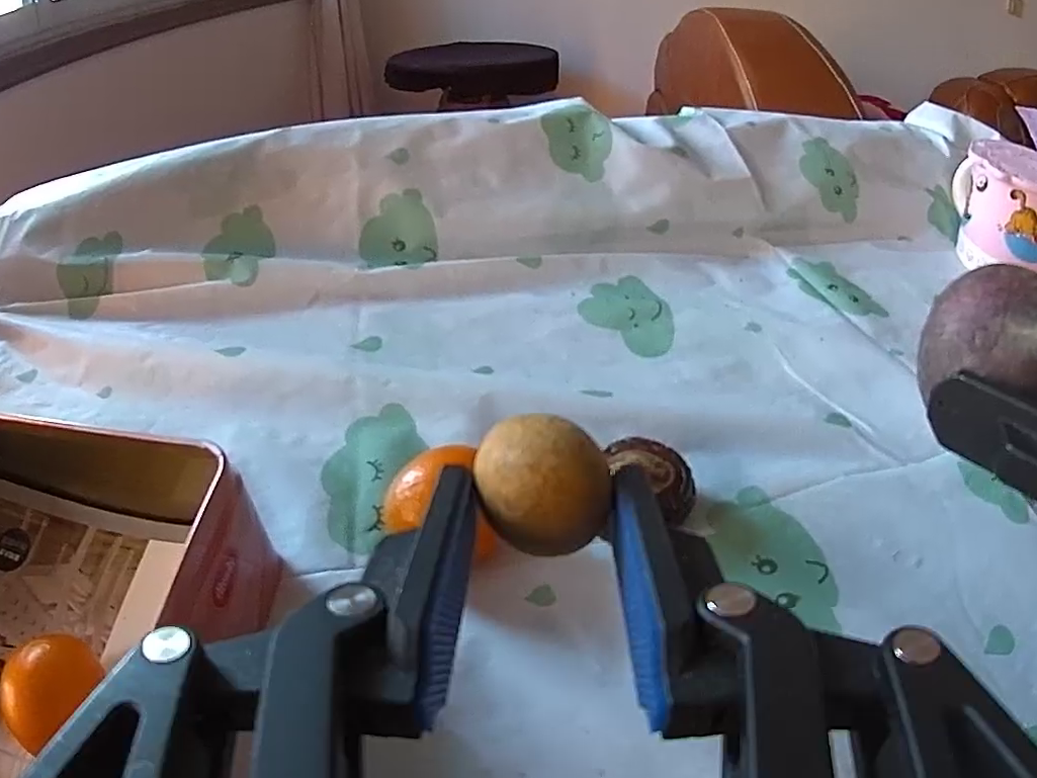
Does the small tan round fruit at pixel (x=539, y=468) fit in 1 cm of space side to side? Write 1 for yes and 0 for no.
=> 0
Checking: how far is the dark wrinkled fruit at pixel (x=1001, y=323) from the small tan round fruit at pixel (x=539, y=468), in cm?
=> It comes to 10.5 cm.
